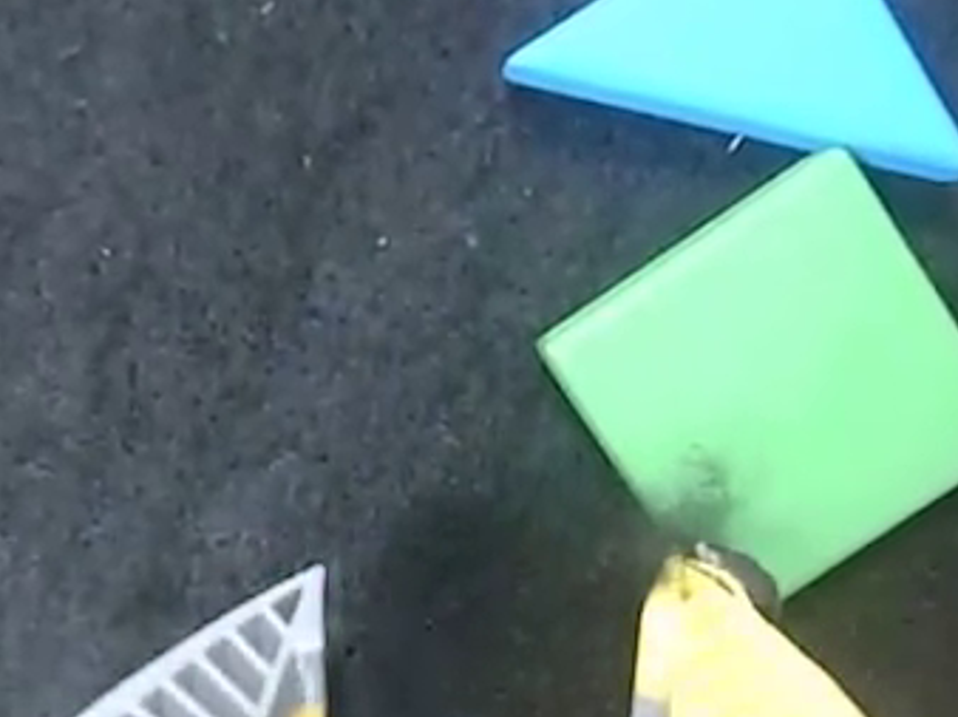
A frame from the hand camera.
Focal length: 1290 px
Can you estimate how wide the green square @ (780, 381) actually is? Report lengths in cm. 3.5
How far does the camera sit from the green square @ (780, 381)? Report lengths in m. 0.127
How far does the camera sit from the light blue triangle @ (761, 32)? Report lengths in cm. 12.6
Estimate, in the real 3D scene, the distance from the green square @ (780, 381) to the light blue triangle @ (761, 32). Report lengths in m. 0.034
